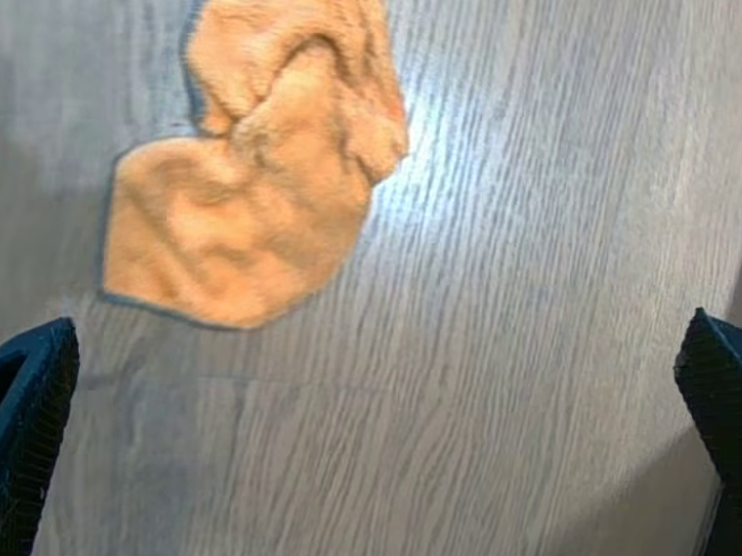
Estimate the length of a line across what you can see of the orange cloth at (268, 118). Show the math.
Actual span: about 12.6 cm
Endpoints: (189, 76), (382, 180)
Apparent span = sqrt((382 - 189)^2 + (180 - 76)^2) = 219 px
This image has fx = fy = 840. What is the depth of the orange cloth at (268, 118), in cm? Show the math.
Depth = focal length * actual span / apparent span = 840 * 12.6 / 219 = 48.3 cm
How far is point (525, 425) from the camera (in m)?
0.574
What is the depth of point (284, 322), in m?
0.525
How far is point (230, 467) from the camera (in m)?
0.541
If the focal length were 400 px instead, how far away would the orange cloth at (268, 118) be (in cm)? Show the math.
Depth = focal length * actual span / apparent span = 400 * 12.6 / 219 = 23.0 cm
